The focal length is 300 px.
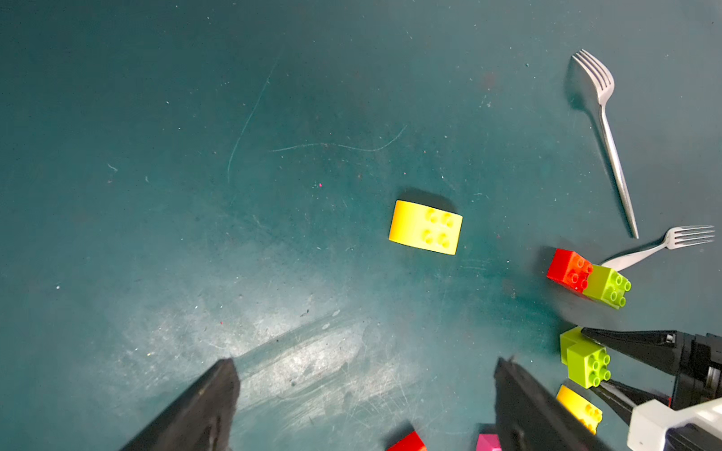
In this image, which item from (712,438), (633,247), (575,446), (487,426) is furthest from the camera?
(633,247)

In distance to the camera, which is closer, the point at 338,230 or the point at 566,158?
the point at 338,230

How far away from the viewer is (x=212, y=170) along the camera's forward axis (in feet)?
0.66

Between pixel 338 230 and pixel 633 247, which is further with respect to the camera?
pixel 633 247

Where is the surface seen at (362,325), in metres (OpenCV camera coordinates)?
(0.001, 0.076, 0.251)

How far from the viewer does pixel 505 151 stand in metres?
0.28

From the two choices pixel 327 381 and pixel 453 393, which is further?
pixel 453 393

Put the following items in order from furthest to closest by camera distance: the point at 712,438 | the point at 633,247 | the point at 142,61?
the point at 633,247 > the point at 712,438 > the point at 142,61

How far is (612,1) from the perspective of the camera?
1.034 ft

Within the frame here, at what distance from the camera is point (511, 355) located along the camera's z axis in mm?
312

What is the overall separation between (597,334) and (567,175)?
0.16m

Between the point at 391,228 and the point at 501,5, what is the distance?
219 millimetres

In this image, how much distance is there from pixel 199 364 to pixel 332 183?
0.15 metres

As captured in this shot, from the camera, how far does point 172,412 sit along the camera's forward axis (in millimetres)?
78

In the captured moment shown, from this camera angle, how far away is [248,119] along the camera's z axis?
0.20 metres

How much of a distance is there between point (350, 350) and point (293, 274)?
0.08 m

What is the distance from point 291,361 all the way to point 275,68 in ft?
0.66

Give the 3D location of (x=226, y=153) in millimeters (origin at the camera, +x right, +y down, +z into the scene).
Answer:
(-90, -46, 203)

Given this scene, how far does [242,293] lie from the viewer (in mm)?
217

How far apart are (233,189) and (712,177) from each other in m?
0.63

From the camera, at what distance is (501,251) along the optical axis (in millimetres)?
294

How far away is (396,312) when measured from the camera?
260 mm

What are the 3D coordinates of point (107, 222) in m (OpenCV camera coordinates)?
(-0.152, -0.002, 0.186)
